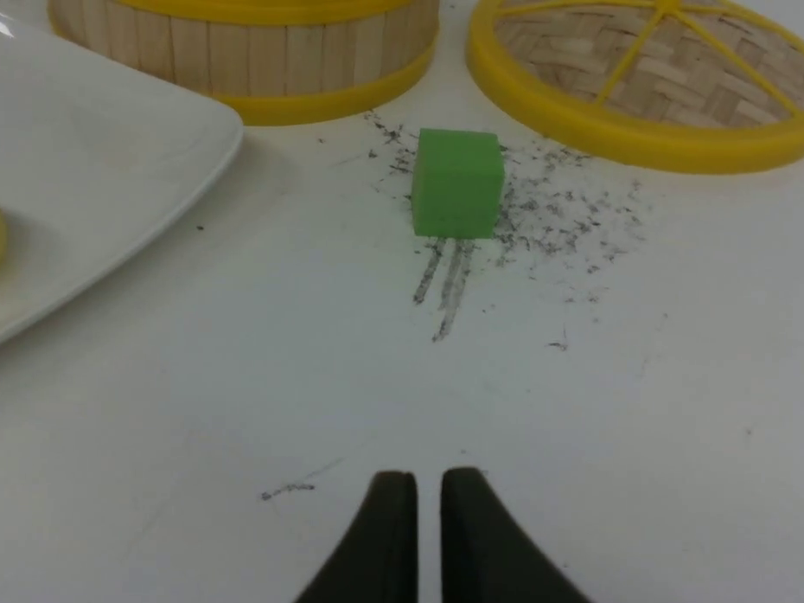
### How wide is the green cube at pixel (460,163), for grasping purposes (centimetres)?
I'd put it at 3.7 centimetres.

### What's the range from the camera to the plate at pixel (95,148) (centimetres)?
Approximately 36.1 centimetres.

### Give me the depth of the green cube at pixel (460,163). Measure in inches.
I'd estimate 12.9 inches.

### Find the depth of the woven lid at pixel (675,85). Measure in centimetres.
It's about 41.1 centimetres away.

